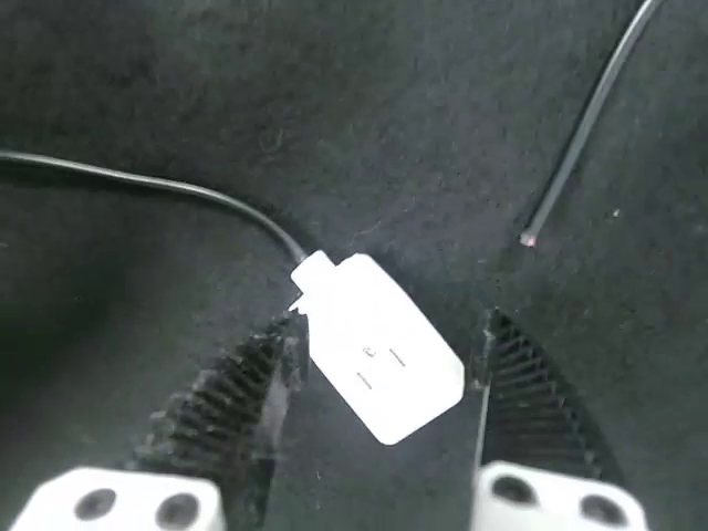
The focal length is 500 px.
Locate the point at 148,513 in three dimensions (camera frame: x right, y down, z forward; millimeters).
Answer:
(-28, 36, 71)

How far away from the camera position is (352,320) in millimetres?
140

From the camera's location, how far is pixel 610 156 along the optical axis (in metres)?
0.14

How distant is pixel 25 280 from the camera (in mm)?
156

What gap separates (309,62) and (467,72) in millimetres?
42

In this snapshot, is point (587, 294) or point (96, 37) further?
point (587, 294)

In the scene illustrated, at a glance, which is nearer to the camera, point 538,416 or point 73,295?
point 538,416

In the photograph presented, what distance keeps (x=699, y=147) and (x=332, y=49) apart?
0.348ft

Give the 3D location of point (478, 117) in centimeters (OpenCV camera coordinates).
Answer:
(3.6, -3.9, 13.9)

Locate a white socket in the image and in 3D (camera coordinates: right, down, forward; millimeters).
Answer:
(381, 365), at (9, 30, 140)

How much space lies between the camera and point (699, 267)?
154 millimetres

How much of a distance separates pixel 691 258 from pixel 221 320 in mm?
146

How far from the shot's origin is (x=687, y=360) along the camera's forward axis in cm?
16.5

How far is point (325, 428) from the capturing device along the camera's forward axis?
17.4cm

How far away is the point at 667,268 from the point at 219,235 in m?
0.14

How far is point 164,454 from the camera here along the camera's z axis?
0.08 m

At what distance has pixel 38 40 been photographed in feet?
0.44
